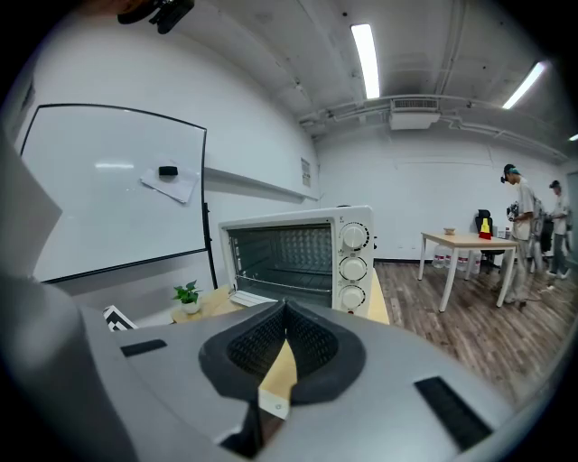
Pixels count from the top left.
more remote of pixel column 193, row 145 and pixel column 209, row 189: Pixel column 209, row 189.
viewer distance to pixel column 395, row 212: 2.37 meters.
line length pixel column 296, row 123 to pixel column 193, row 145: 2.35 meters.
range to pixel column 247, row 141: 1.31 meters.
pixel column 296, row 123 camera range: 2.25 meters.
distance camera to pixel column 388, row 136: 2.15 meters.
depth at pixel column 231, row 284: 0.42 meters.
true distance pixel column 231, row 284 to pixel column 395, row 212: 3.13 meters.
